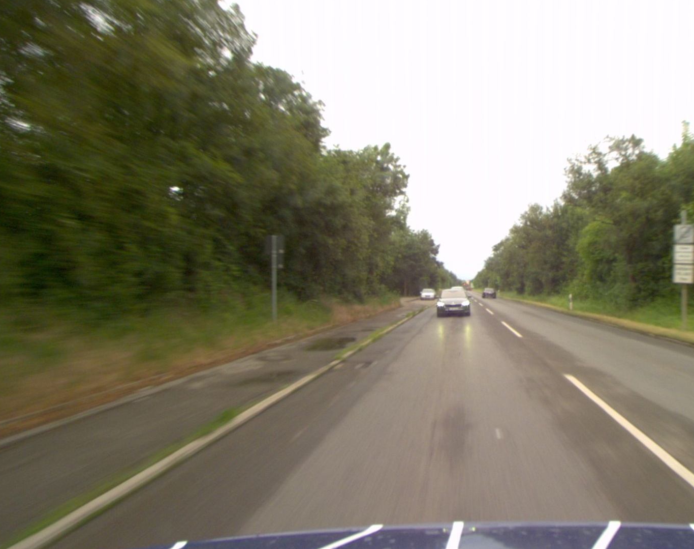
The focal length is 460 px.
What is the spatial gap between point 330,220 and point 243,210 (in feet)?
13.7

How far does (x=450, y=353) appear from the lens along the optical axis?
11.2m

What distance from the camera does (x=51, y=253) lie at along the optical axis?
9274 millimetres

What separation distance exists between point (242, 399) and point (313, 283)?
1506 cm

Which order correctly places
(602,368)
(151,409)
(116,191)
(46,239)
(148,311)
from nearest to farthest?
(151,409)
(602,368)
(46,239)
(116,191)
(148,311)

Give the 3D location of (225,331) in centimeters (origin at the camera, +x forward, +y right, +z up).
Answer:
(1258, -279, -144)

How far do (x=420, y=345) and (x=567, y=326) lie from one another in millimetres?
8190

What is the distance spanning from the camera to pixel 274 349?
12887mm

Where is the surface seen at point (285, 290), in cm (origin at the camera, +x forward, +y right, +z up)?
(2017, -220, -67)

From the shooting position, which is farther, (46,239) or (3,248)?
(46,239)

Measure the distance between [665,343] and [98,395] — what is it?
13.2 metres

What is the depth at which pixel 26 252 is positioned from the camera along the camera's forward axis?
28.5 ft

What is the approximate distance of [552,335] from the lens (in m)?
14.1

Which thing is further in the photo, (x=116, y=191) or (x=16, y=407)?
(x=116, y=191)

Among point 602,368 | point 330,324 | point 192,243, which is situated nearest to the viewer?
point 602,368

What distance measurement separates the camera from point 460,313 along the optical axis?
23.2 metres

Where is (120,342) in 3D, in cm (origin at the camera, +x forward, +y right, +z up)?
(943, -381, -124)

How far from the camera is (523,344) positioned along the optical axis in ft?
39.0

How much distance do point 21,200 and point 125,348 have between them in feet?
8.62

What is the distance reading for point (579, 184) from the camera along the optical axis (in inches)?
847

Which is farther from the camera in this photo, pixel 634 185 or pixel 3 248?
pixel 634 185

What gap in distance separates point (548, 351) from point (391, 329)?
795 centimetres

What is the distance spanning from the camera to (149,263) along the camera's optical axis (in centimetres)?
1192
